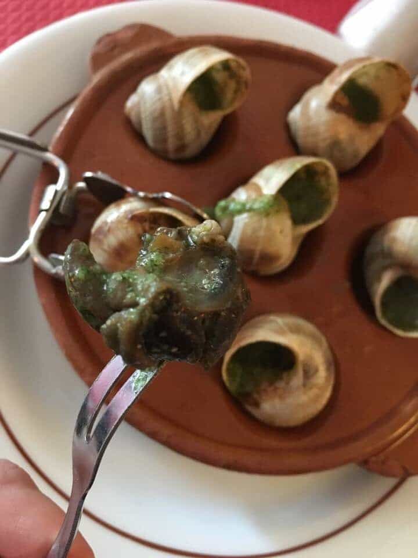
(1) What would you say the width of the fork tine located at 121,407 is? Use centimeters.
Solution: 0.3cm
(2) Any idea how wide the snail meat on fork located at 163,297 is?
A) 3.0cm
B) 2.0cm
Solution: A)
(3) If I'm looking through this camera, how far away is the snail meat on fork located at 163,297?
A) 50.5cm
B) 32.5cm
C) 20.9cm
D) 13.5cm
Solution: D)
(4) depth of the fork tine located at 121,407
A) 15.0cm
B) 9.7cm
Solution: A)
